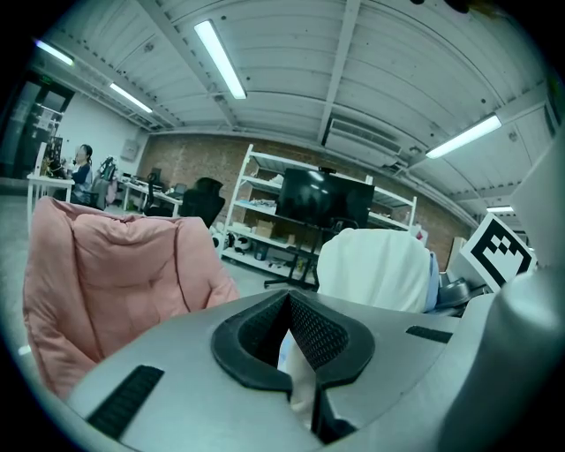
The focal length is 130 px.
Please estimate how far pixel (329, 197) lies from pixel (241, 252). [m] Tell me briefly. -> roughly 1.64 m
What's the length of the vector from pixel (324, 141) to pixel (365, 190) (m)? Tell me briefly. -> Best guess: 1.52 m.
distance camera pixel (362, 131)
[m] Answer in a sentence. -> Pixel (362, 131) sits about 1.69 m away.
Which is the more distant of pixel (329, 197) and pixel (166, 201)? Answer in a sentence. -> Pixel (166, 201) is farther.
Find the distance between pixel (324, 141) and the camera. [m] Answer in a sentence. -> It's 2.35 m away.
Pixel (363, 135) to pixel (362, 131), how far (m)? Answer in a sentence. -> My estimate is 0.06 m.
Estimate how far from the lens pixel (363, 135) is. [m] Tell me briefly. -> Roughly 1.72 m.
